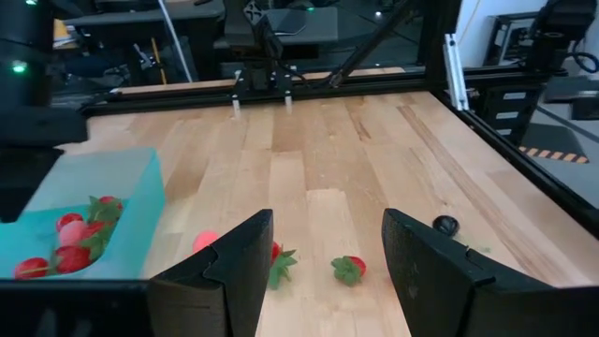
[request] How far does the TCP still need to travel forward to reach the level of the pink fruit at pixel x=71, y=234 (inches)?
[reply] 6.6 in.
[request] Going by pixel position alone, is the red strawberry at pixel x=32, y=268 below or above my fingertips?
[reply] Below.
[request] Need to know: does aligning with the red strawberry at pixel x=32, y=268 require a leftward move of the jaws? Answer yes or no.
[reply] Yes.
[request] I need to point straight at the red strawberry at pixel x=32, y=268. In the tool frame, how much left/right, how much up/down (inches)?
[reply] Left: 10.1 in / down: 4.7 in.
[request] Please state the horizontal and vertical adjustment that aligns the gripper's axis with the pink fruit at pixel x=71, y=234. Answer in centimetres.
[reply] Left: 24.6 cm / down: 11.0 cm.
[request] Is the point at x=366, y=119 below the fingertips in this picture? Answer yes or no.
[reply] No.
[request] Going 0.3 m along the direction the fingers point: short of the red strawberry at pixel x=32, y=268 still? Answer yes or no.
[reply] No.
